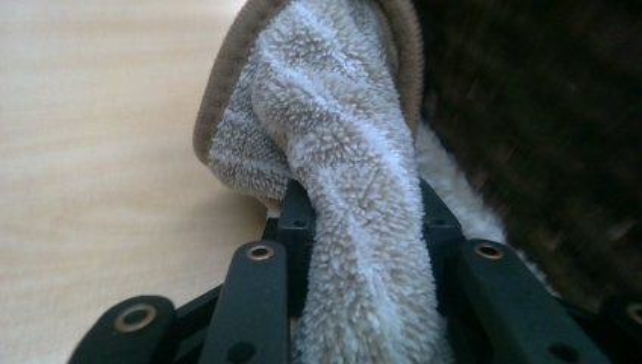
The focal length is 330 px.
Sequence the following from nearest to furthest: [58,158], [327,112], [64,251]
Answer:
[327,112] → [64,251] → [58,158]

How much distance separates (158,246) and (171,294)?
0.065 ft

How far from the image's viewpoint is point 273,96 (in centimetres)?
9.4

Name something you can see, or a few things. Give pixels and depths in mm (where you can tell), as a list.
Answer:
- towel (341, 143): 87 mm
- basket (530, 114)

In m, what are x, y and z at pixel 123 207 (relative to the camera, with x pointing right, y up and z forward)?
(-0.078, -0.010, 0.129)

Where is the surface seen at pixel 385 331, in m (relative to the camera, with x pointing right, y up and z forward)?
(0.013, -0.030, 0.065)

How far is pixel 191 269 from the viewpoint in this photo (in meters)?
0.120

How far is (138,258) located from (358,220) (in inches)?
3.42

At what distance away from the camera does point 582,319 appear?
0.212 feet

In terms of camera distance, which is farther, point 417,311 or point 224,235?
point 224,235

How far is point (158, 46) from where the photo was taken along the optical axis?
7.74 inches

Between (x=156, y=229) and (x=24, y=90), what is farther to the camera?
(x=24, y=90)

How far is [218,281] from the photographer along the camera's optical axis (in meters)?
0.119

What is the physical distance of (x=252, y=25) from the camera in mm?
96

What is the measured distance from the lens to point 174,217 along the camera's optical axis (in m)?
0.131

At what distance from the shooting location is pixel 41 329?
0.325 ft

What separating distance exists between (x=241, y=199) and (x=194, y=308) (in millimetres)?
77

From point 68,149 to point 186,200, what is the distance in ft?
0.186
